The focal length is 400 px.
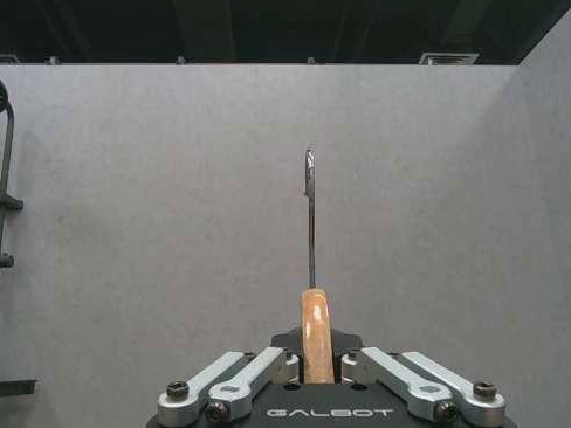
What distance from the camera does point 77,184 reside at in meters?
1.254

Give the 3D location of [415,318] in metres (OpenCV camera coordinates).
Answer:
(0.393, 0.315, 1.207)

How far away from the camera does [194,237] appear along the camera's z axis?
4.040 ft

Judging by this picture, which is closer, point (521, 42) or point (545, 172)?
point (545, 172)

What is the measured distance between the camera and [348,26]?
363.9 cm

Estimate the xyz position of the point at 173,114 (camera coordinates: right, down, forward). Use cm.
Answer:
(-36.6, -33.0, 134.3)

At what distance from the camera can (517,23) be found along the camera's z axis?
12.562 ft

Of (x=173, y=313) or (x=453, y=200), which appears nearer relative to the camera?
(x=173, y=313)

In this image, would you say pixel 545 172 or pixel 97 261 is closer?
pixel 97 261

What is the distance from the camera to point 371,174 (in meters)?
1.340

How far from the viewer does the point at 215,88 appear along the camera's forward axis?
1.384m

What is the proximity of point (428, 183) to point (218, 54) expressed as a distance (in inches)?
95.94

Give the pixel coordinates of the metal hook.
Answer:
(309, 218)

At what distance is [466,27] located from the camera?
3621mm

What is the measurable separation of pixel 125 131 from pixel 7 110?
31.9 centimetres

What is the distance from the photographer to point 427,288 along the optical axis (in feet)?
4.061

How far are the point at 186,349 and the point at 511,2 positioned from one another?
406.7 cm

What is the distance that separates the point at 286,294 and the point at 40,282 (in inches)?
27.83
